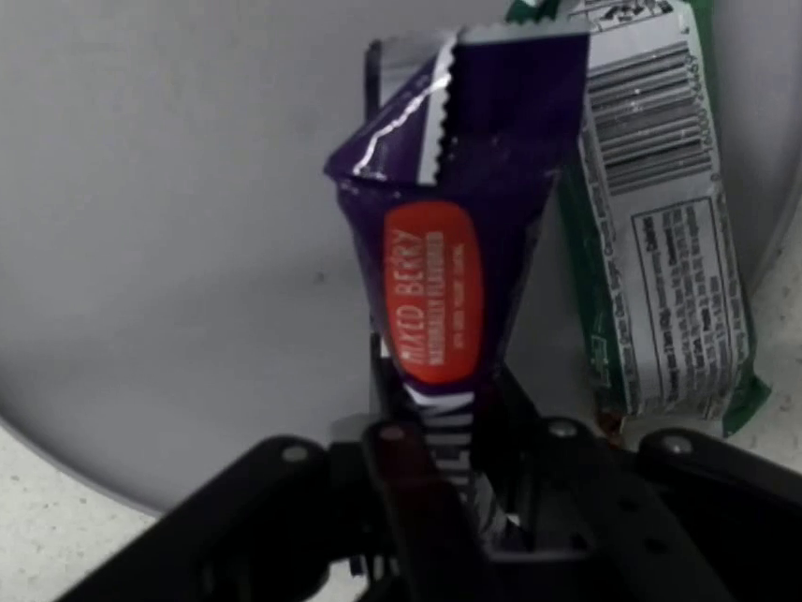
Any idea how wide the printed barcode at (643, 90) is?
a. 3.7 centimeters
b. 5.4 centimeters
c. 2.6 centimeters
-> c
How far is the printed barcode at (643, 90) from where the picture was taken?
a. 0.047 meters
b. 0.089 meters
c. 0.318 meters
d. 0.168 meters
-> d
